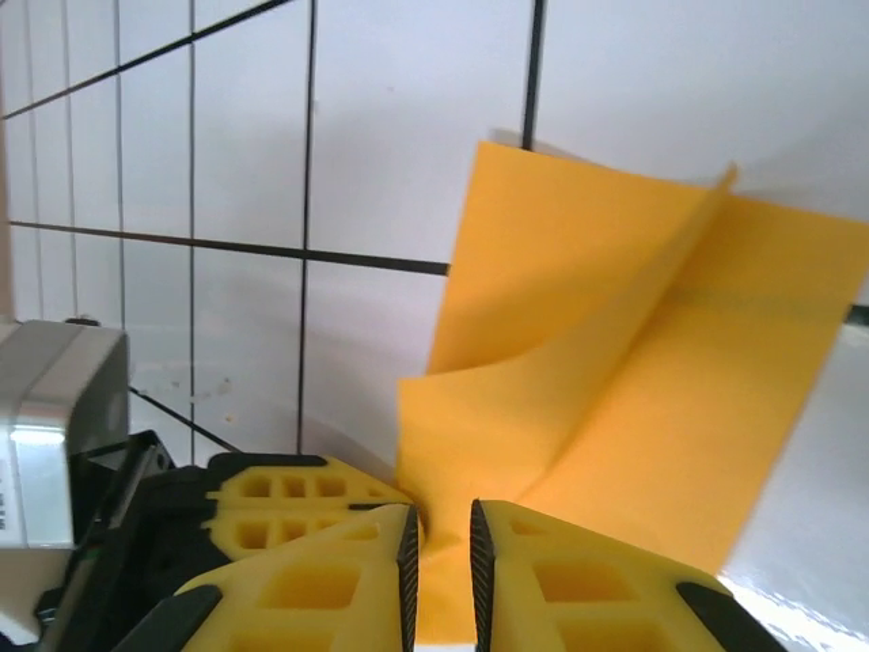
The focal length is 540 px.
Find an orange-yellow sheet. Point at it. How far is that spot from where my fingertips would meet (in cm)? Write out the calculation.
Where the fingertips would meet: at (445, 529), depth ≈ 9.3 cm
Orange-yellow sheet: at (638, 326), depth ≈ 12.8 cm
Forward = object depth - fingertip depth = 12.8 - 9.3 = 3.5 cm
Right of the fingertips ≈ 4.7 cm
Down from the fingertips ≈ -3.6 cm
Straight-line distance = √(forward² + right² + down²) = √(3.5² + 4.7² + (-3.6)²) = 6.9 cm
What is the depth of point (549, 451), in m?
0.145
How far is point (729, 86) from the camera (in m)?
0.113
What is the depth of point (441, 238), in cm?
16.8
